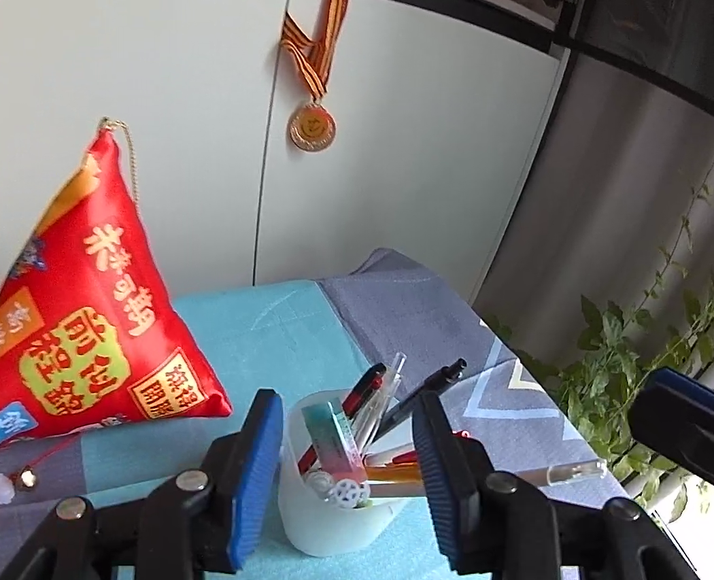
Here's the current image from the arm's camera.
- the translucent white cup at (x=331, y=517) observed depth: 183 mm
- the hanging medal at (x=312, y=129) observed depth: 528 mm
- the red pyramid-shaped cushion at (x=79, y=330) observed depth: 195 mm
- the pastel green-and-pink block at (x=334, y=438) observed depth: 194 mm
